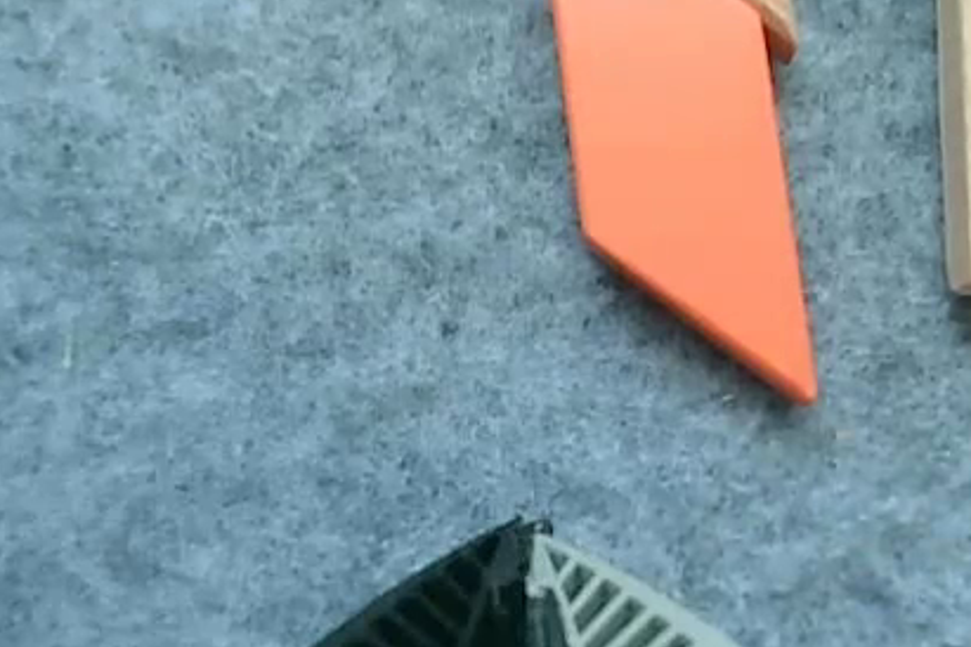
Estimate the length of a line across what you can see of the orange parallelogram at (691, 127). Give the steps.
Physical span ≈ 2.5 cm
Opposite edges: (572, 146), (775, 115)
Apparent span = √((775 − 572)² + (146 − 115)²) = 205 px
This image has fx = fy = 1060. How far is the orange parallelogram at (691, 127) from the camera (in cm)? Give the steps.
Distance from the camera = focal length × physical span ÷ apparent span = 1060 × 2.5 ÷ 205 = 12.9 cm
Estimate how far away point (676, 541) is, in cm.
13.4
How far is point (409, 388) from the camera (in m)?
0.136
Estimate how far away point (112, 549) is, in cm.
13.4
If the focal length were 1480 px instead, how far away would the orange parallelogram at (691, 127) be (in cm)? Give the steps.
Distance from the camera = focal length × physical span ÷ apparent span = 1480 × 2.5 ÷ 205 = 18.0 cm
